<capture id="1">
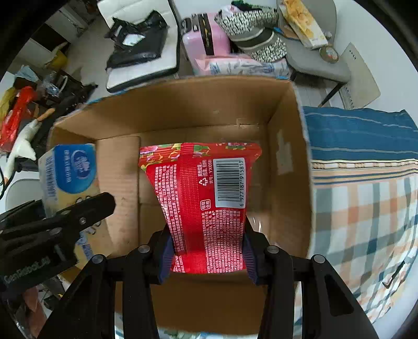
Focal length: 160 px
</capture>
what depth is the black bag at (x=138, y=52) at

approximately 57.9 centimetres

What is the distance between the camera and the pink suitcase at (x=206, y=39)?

approximately 55.9 centimetres

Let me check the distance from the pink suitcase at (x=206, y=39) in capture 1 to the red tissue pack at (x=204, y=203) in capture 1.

approximately 81.4 centimetres

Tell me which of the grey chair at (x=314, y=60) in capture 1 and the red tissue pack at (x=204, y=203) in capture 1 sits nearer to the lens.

the red tissue pack

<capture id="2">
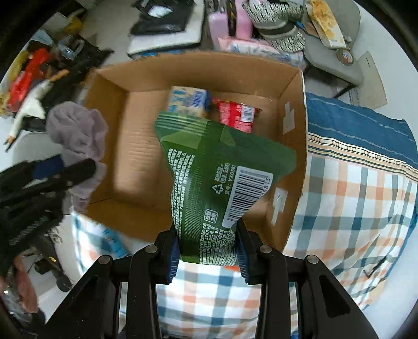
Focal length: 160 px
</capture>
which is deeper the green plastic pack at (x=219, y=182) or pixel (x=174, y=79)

pixel (x=174, y=79)

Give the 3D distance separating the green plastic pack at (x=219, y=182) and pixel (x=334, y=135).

approximately 31.4 centimetres

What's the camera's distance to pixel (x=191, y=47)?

approximately 61.3 centimetres

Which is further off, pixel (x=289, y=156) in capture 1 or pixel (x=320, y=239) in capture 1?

pixel (x=320, y=239) in capture 1

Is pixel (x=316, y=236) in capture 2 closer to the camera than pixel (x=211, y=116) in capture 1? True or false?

false

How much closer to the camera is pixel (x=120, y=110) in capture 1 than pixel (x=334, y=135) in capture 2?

8.8 centimetres

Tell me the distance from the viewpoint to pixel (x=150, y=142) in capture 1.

approximately 23.6 centimetres

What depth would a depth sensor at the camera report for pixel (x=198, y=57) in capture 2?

approximately 18.3 centimetres

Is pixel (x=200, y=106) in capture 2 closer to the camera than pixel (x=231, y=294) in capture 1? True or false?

false

